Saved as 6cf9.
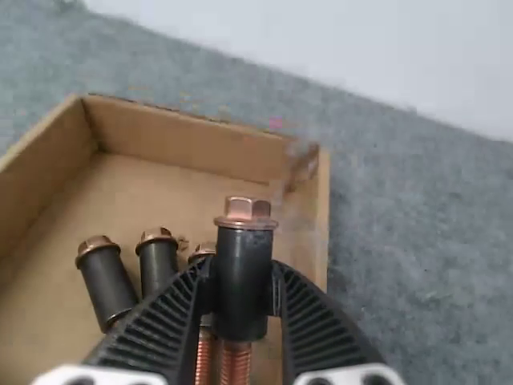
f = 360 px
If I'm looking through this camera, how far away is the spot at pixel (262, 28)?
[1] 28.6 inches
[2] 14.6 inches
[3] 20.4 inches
2
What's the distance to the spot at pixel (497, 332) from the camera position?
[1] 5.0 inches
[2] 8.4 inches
2
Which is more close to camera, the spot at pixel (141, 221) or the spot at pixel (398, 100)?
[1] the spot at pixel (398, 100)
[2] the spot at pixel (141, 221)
2
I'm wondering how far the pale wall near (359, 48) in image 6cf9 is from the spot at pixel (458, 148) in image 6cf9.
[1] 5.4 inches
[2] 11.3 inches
1
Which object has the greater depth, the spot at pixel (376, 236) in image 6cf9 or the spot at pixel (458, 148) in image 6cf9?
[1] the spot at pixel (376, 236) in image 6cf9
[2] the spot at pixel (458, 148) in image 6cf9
2
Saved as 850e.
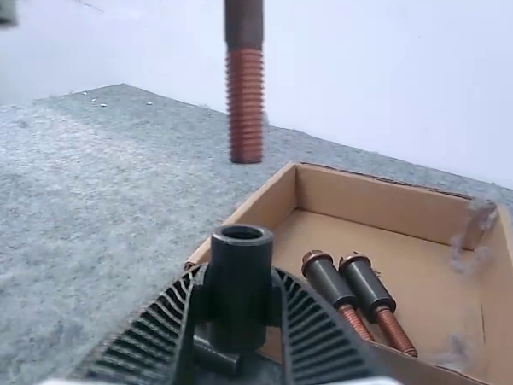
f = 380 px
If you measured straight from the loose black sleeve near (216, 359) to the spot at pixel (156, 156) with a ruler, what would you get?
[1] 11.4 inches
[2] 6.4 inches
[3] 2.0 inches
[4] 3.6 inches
1
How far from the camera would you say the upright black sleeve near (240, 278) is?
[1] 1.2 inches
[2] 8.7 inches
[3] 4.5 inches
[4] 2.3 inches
3
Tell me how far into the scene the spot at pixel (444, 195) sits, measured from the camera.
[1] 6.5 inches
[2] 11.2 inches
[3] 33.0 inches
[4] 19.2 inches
2
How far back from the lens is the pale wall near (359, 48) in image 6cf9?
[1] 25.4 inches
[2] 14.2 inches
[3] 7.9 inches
2
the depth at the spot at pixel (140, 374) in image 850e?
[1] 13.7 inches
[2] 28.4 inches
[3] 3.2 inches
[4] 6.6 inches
3
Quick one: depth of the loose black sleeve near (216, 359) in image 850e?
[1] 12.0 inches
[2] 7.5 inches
2
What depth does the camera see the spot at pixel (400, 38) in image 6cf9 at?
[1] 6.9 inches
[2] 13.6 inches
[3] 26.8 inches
2
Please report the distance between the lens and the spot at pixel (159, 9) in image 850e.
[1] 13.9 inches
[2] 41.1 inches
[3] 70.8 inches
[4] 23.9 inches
4
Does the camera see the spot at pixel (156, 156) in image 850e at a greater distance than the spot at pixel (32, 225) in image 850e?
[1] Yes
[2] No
1
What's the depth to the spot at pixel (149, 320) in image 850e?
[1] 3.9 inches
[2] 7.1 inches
1
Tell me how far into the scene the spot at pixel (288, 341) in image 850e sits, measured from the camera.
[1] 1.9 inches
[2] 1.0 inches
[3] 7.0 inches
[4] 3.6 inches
4
